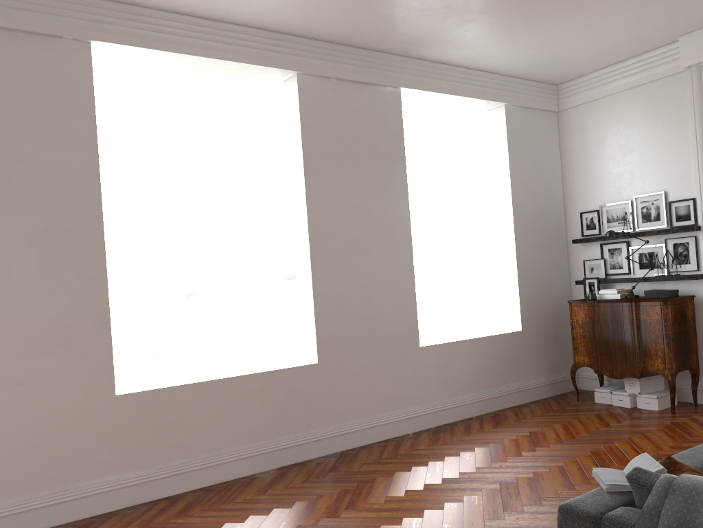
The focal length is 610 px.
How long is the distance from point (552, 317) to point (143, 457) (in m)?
5.23

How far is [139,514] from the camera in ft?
15.0

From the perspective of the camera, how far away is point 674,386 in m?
6.29

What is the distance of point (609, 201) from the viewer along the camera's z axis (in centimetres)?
748

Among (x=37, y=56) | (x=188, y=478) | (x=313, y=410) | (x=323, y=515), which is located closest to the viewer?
(x=323, y=515)

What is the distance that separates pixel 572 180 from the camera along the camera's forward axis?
25.9 feet

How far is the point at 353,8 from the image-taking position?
5301 mm

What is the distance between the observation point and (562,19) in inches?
231

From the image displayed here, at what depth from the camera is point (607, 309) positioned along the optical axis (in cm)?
682

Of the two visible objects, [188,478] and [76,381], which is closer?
[76,381]

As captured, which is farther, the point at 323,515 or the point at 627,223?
the point at 627,223

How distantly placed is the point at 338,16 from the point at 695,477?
182 inches

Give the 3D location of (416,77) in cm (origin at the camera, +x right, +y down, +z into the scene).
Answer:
(70, -217, 661)

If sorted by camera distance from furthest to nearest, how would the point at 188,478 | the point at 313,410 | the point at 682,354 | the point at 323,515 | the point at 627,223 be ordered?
the point at 627,223, the point at 682,354, the point at 313,410, the point at 188,478, the point at 323,515

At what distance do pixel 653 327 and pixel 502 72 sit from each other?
3.40 meters

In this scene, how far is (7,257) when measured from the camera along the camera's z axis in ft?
14.4

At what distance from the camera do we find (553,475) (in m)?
4.76

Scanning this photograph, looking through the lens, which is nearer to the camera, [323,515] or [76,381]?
[323,515]

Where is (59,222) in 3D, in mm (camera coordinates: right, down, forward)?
(-2205, -414, 4595)

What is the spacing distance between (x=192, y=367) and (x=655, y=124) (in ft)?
43.5

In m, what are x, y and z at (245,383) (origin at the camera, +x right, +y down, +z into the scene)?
(-0.94, 0.94, 5.38)

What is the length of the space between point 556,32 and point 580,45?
1.85 feet

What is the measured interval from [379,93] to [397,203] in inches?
45.7
